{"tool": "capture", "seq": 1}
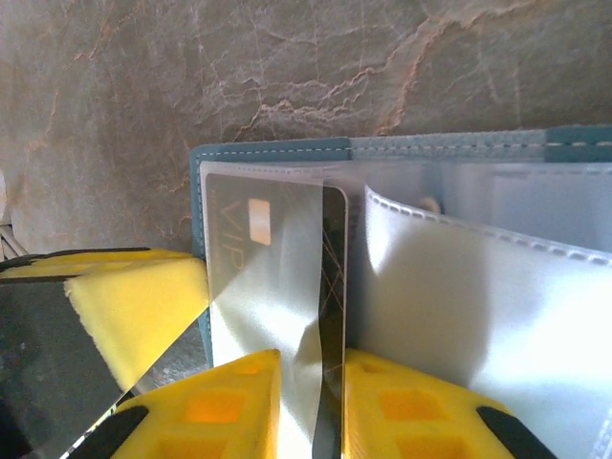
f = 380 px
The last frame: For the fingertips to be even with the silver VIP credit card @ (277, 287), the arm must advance 0.01 meters.
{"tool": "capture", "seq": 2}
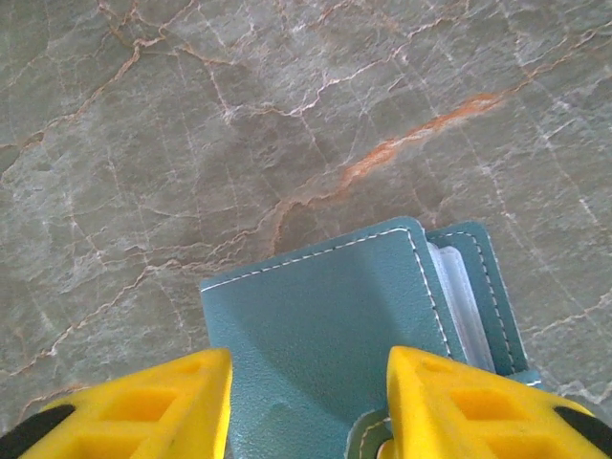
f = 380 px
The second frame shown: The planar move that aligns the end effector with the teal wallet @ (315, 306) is 0.00 meters to the right and 0.01 meters up.
